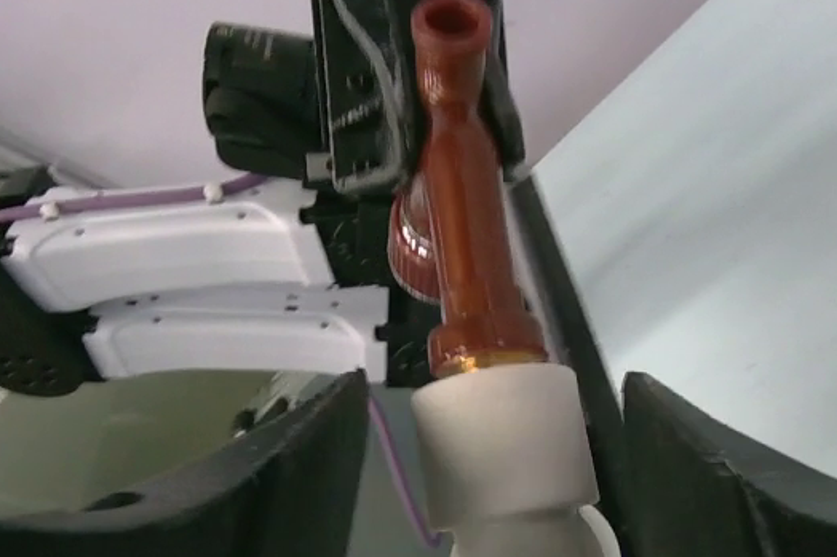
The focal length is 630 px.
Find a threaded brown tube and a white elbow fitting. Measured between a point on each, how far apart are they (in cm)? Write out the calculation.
Threaded brown tube: at (449, 209), depth: about 14.8 cm
White elbow fitting: at (510, 477), depth: about 11.6 cm
Gap in the image plane: about 5.7 cm
Depth gap = 14.8 - 11.6 = 3.2 cm
Distance = sqrt(gap in the image plane^2 + depth gap^2) = sqrt(5.7^2 + 3.2^2) = 6.5 cm
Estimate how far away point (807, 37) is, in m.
0.482
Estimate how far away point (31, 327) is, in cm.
36.7
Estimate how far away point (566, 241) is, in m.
0.597
